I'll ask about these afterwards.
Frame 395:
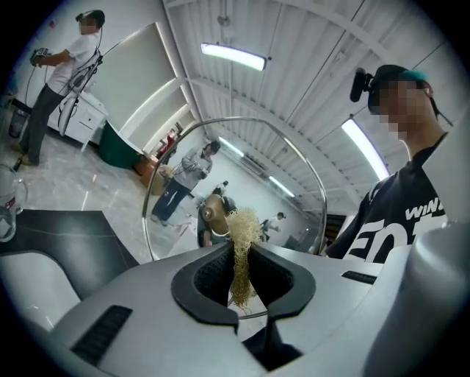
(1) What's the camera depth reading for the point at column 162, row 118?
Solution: Around 2.57 meters.
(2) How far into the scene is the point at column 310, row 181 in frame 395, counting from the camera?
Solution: Around 3.08 meters.
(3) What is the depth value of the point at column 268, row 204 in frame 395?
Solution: Around 4.62 meters.
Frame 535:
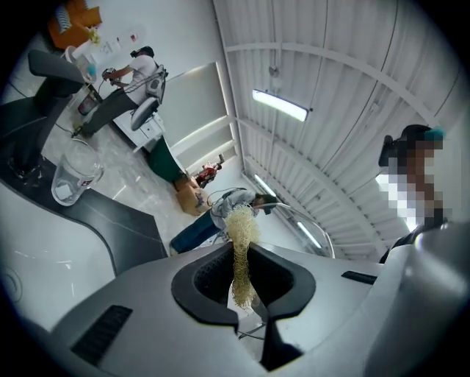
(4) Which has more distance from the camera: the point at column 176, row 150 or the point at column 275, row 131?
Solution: The point at column 176, row 150.
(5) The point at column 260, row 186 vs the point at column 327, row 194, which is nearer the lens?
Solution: The point at column 327, row 194.
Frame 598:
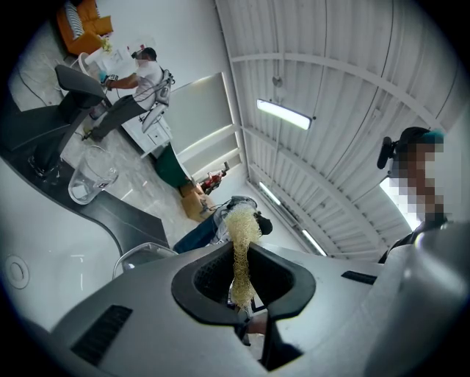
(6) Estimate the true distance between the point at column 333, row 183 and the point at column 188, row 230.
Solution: Around 3.12 meters.
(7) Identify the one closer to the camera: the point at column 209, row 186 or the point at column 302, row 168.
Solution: The point at column 302, row 168.
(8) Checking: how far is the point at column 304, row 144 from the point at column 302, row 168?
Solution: Around 0.49 meters.
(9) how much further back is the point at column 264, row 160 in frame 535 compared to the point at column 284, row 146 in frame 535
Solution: Around 1.41 meters.
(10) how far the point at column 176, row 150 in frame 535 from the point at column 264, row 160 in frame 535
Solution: Around 2.85 meters.
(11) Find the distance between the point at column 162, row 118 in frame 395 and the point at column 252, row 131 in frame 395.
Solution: Around 2.68 meters.
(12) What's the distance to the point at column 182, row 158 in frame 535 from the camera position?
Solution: Around 3.21 meters.
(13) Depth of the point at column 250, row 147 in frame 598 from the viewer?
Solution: Around 4.00 meters.
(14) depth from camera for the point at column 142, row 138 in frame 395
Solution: Around 2.40 meters.
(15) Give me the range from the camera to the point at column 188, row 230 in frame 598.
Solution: Around 2.12 meters.
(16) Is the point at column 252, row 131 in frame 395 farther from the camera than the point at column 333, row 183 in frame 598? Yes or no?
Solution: Yes.
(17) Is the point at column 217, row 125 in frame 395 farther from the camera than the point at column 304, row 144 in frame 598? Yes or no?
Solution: Yes.
